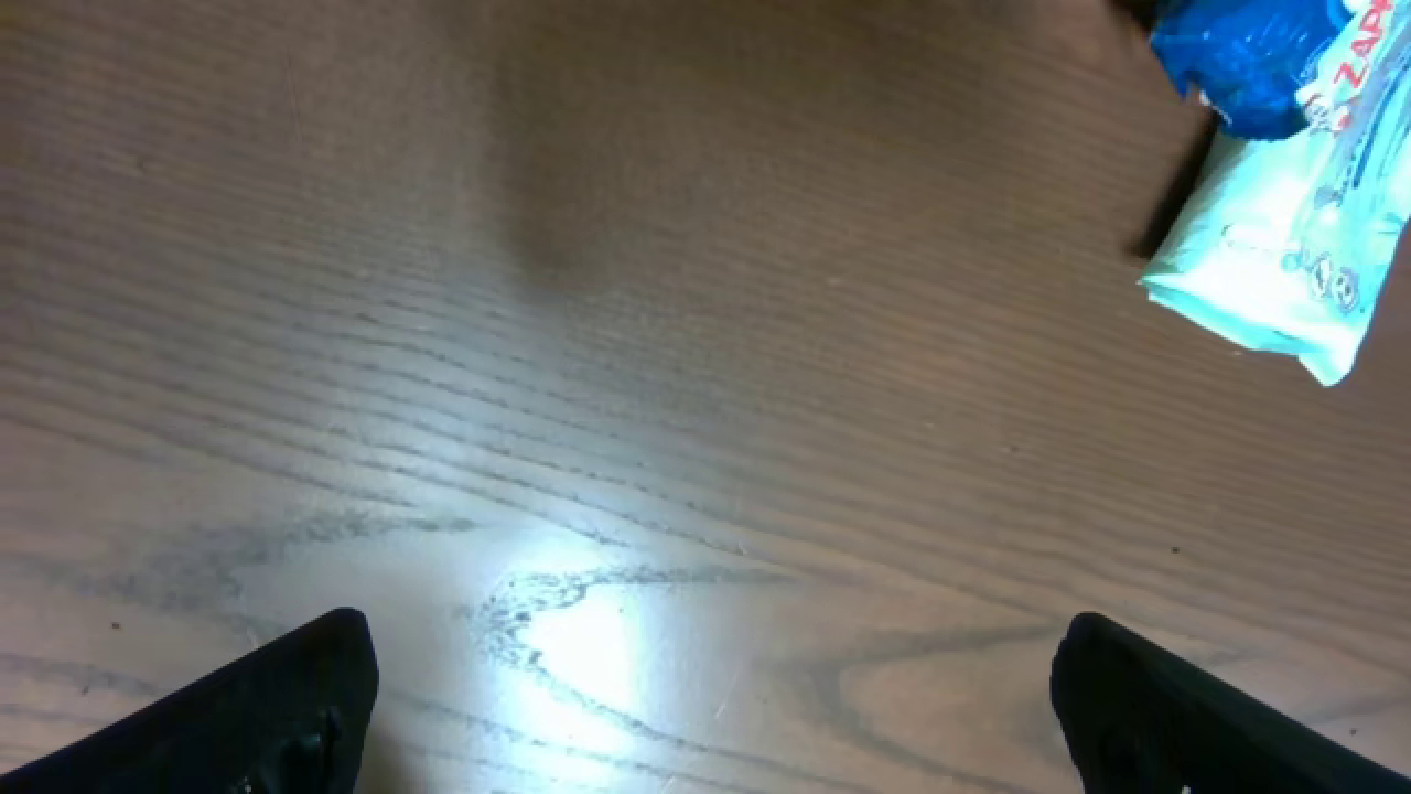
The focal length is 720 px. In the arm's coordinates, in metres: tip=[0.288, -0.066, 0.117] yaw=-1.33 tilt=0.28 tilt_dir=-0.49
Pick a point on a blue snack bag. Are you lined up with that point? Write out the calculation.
Blue snack bag: at (1271, 263)
Spot straight below the gripper: (627, 407)
Gap right in the image ≈ 0.186 m
Gap up in the image ≈ 0.045 m
Image right, in the arm's axes = (cos(yaw), sin(yaw)) = (cos(-1.33), sin(-1.33)) = (0.238, -0.971)
Image up, in the arm's axes = (-sin(yaw), cos(yaw)) = (0.971, 0.238)
Move = gap right × image right + gap up × image up = 0.186 × (0.238, -0.971) + 0.045 × (0.971, 0.238) = (0.088, -0.170) m
Goal = tip + move = (0.288, -0.066) + (0.088, -0.170) = (0.376, -0.236) m
Length of the move = √(0.088² + (-0.170)²) = 0.191 m
Lined up (within 0.02 m)? 0.191 ≥ 0.02, so no
